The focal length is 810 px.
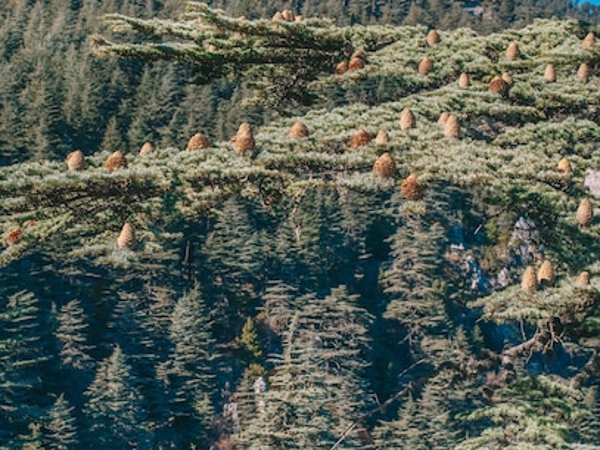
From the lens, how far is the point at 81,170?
5949 mm

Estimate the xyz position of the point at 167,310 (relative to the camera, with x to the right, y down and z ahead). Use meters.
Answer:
(-8.36, 5.38, 51.08)

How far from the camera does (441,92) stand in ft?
24.2

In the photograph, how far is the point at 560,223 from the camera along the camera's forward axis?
7324mm

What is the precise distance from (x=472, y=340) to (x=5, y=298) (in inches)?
1244

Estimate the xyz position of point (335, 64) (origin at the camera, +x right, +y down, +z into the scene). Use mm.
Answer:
(369, -1678, 8511)

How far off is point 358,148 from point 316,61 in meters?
2.53

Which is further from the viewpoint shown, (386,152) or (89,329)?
(89,329)

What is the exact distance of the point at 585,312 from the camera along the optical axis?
7859mm

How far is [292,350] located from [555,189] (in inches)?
433

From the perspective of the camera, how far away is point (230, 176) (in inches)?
232

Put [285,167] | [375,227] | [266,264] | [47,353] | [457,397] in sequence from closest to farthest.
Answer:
1. [285,167]
2. [457,397]
3. [47,353]
4. [266,264]
5. [375,227]

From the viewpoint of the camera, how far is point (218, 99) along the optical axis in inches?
3137

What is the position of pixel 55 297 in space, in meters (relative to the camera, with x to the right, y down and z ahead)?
(-14.94, 4.41, 49.38)

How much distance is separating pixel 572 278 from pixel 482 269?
6474 centimetres

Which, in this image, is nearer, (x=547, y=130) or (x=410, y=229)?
(x=547, y=130)

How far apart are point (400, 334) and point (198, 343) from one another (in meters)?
20.3

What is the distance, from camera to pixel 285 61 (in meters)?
8.29

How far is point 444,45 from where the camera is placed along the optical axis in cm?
854

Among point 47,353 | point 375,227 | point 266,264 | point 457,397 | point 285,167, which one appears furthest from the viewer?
point 375,227

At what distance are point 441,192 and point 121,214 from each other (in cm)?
4686

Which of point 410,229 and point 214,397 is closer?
point 214,397

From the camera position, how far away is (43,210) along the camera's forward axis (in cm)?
588
